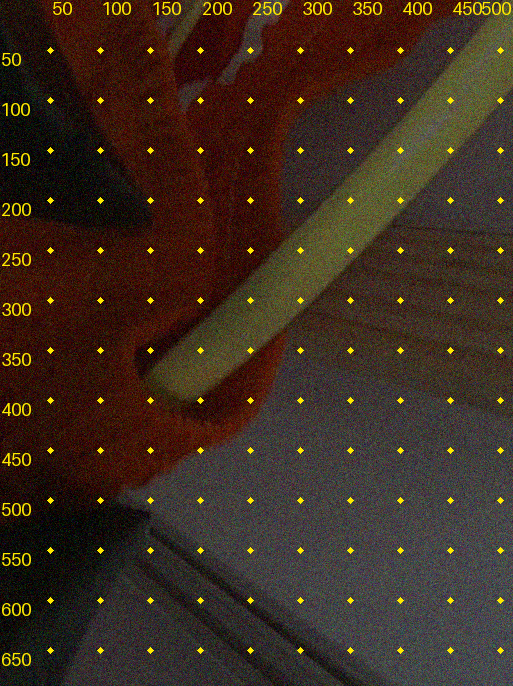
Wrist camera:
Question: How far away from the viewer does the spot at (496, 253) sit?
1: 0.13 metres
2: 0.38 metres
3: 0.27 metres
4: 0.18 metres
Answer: 4: 0.18 metres

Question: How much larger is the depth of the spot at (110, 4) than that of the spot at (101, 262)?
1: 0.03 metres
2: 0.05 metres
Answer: 1: 0.03 metres

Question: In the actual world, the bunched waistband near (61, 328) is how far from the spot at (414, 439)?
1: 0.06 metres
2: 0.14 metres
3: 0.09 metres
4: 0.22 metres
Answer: 4: 0.22 metres

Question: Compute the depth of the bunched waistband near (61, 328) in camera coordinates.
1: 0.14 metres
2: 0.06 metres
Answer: 1: 0.14 metres

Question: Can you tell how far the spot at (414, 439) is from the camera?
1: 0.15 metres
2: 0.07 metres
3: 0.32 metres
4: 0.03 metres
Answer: 3: 0.32 metres

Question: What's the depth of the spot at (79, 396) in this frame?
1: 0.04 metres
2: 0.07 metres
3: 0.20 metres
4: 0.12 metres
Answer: 4: 0.12 metres

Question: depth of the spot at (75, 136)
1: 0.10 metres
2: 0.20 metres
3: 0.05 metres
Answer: 1: 0.10 metres

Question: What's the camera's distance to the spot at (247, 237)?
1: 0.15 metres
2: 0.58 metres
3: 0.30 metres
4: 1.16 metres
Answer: 1: 0.15 metres

